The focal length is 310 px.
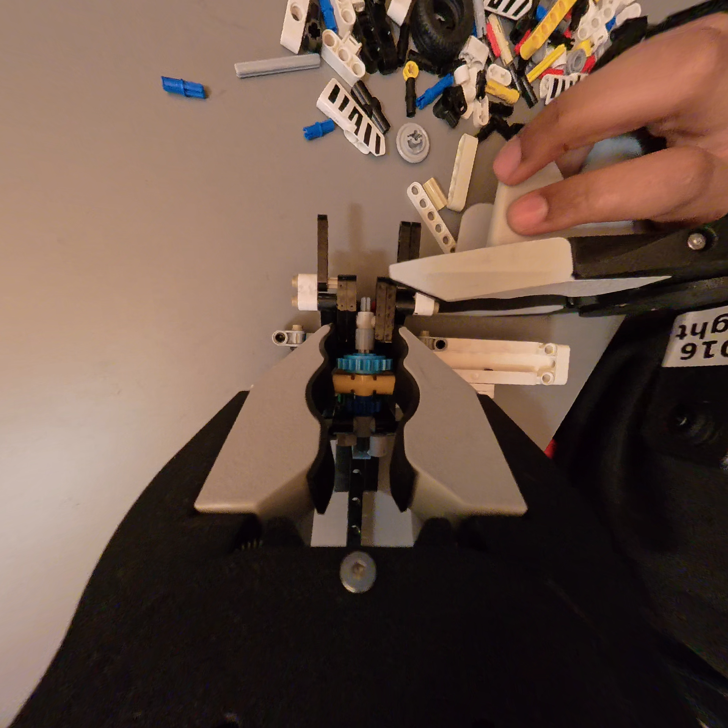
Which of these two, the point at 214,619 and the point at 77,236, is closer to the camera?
the point at 214,619

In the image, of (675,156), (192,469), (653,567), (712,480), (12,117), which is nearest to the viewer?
(192,469)

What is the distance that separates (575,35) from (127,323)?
29.0 cm

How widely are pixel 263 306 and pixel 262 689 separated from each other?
0.144m

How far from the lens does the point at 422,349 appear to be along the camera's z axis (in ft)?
0.392

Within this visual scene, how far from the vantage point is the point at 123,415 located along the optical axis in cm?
14.8

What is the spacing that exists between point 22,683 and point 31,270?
0.204 m

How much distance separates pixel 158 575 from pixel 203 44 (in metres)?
0.197

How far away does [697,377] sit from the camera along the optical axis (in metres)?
0.148

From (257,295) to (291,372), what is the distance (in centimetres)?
7.1

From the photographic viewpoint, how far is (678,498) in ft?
0.678

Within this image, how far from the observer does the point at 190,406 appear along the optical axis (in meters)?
0.156

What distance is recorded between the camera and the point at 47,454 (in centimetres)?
14.2

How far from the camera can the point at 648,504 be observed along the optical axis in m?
0.222

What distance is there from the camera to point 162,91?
132mm

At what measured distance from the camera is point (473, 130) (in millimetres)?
174

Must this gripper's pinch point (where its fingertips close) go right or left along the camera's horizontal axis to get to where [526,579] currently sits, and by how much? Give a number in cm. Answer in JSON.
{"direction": "right", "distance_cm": 2.6}

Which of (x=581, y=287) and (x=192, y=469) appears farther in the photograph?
(x=581, y=287)

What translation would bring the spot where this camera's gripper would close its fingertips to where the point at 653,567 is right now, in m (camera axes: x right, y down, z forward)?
(0.204, 0.157, 0.062)

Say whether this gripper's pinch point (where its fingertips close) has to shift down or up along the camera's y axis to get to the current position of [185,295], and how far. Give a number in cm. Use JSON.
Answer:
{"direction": "up", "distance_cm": 1.9}

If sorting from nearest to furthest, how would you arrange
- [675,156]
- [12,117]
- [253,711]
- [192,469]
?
[253,711]
[192,469]
[675,156]
[12,117]

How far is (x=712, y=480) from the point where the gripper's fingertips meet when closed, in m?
0.239

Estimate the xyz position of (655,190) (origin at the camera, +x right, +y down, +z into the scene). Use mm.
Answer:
(94, -56, 99)

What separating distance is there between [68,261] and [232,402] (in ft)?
0.372

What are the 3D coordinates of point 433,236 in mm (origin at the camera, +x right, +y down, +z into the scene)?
(41, -75, 179)

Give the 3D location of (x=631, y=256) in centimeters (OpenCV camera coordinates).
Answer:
(9.1, -3.6, 10.4)

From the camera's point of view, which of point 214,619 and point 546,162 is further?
point 546,162
